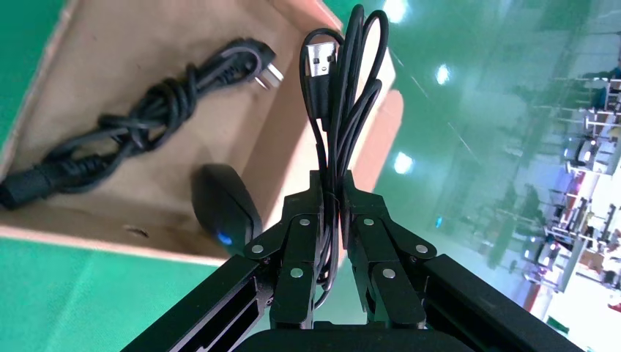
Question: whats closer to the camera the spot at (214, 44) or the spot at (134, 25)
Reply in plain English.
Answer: The spot at (134, 25), by the look of it.

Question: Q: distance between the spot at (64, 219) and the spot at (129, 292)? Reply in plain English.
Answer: Around 9.9 cm.

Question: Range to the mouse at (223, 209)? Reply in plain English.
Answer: Roughly 24.5 cm.

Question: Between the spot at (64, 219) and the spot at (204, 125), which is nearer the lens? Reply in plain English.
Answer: The spot at (64, 219) is nearer.

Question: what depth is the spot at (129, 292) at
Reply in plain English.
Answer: That's 27.4 cm.

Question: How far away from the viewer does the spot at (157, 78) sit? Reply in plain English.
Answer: 24.4 cm from the camera.

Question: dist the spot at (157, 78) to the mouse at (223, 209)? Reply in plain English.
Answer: About 11.3 cm apart.

